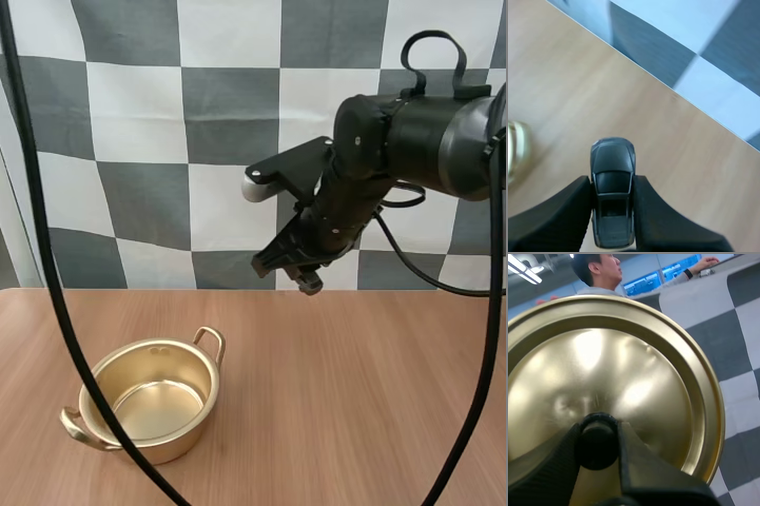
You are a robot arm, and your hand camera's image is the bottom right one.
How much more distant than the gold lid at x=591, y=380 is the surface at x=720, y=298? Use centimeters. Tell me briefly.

Approximately 32 cm.

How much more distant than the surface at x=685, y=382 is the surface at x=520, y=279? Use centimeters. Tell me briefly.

Approximately 393 cm.

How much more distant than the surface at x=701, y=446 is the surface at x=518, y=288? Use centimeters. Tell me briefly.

Approximately 397 cm.

